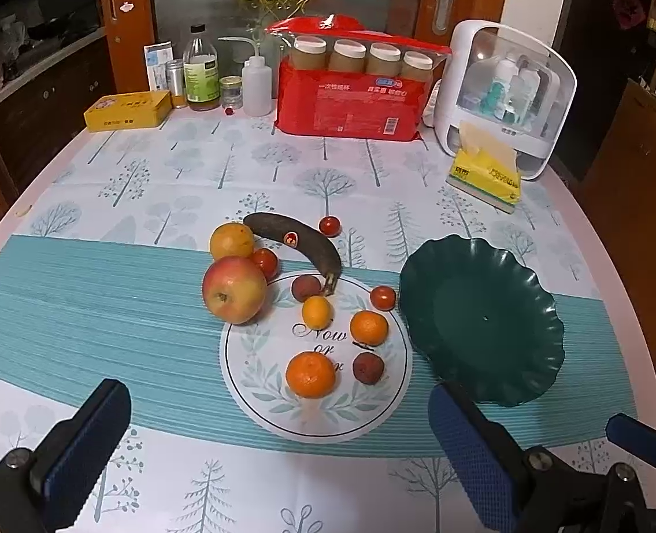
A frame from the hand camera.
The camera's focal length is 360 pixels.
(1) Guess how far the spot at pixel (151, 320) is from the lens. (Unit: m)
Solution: I'd say 0.355 meters.
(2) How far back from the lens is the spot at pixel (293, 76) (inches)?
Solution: Estimated at 21.5 inches.
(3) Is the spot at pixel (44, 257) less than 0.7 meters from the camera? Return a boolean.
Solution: true
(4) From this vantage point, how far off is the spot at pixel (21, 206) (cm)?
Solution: The spot at pixel (21, 206) sits about 44.6 centimeters away.
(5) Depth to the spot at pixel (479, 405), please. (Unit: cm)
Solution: The spot at pixel (479, 405) sits about 34.3 centimeters away.
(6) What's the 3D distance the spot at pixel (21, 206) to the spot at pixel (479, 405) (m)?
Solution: About 0.756 meters, straight-line.
